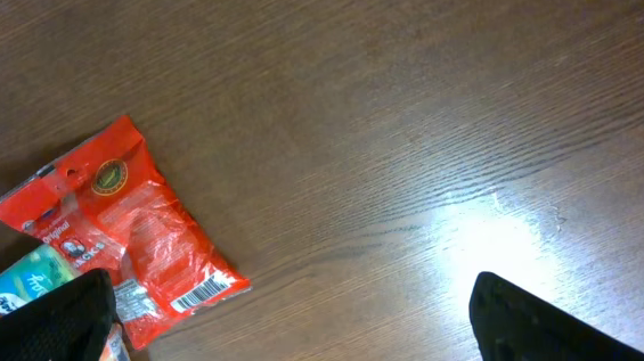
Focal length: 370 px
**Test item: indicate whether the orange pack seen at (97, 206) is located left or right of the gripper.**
For the orange pack seen at (97, 206), it's left.

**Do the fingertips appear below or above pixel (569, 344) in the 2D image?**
In the 2D image, the fingertips are above pixel (569, 344).

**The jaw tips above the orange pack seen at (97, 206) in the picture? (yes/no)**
No.

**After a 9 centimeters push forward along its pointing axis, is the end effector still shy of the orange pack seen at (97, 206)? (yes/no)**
Yes

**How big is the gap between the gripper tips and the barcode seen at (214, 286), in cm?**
roughly 21 centimeters

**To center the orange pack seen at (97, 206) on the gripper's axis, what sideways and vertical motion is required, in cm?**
It's 14 centimeters to the left and 7 centimeters down.

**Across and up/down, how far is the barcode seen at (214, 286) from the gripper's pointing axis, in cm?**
To line the gripper up with the barcode seen at (214, 286) in its own frame, it should move 6 centimeters to the left and 14 centimeters down.

